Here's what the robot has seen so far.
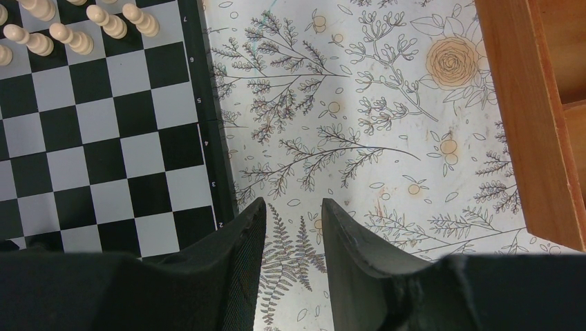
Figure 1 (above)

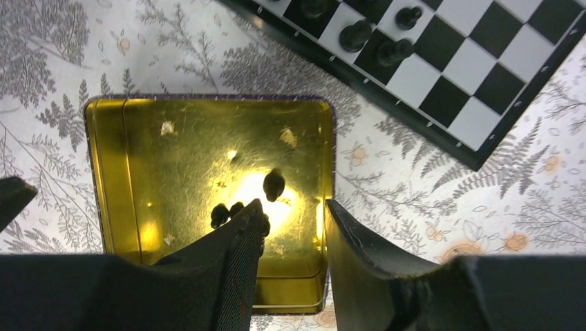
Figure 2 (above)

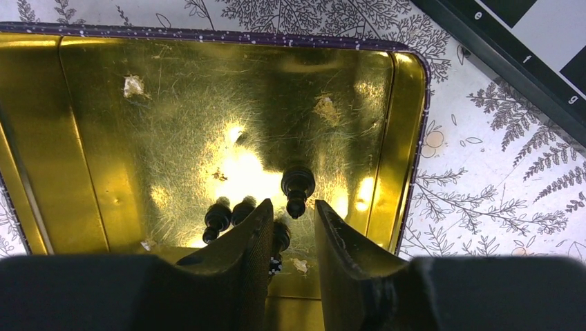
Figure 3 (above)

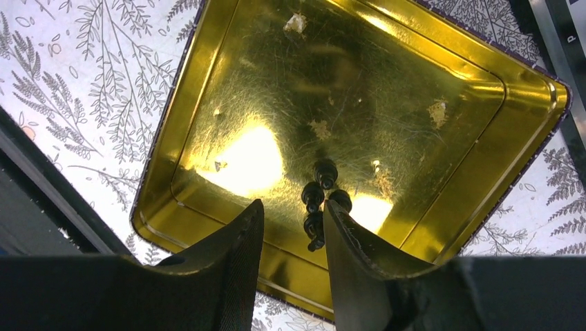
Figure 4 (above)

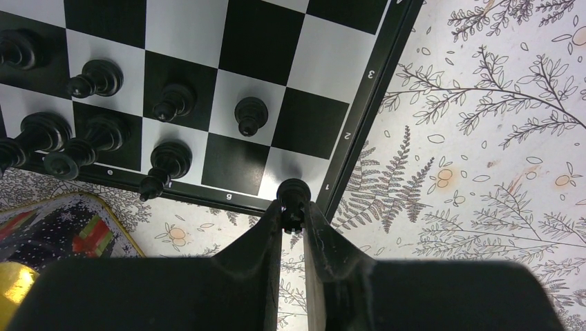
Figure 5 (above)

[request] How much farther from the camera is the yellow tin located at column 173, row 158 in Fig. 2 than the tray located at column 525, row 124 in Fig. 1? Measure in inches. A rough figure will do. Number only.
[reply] 2
